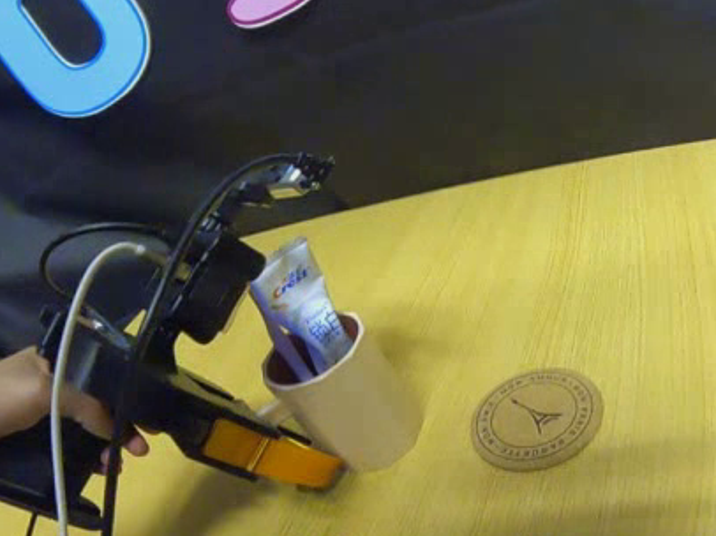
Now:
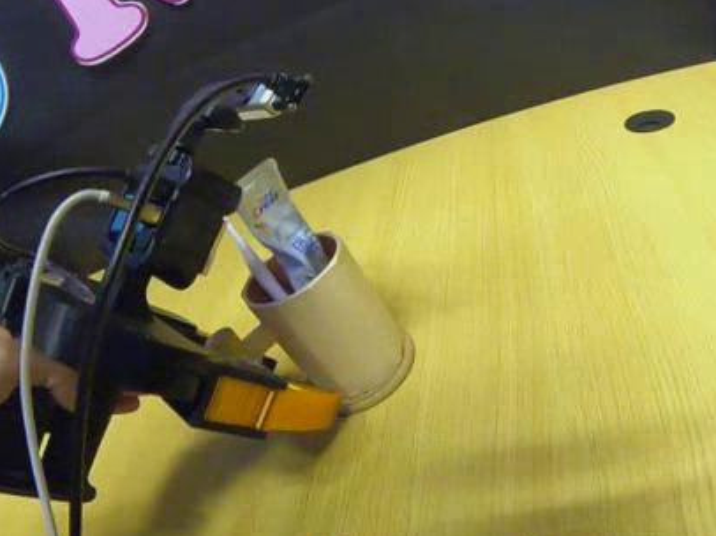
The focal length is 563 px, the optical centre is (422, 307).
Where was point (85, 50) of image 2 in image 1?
[243, 11]
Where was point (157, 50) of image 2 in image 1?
[324, 21]
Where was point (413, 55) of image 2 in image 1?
[609, 64]
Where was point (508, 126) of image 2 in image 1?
[698, 155]
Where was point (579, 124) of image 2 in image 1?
out of view
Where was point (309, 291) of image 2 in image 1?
moved
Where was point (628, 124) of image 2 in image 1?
out of view
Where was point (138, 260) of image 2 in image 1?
moved
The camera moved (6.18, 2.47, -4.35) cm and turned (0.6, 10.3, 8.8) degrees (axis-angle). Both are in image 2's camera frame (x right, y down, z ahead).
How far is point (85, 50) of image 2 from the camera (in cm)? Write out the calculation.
Same point in image 1: (243, 11)
Lens distortion: too large to triangulate
Estimated depth: about 53.0 cm
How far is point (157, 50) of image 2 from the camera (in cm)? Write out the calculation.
Same point in image 1: (324, 21)
Lens distortion: too large to triangulate
Estimated depth: about 54.6 cm
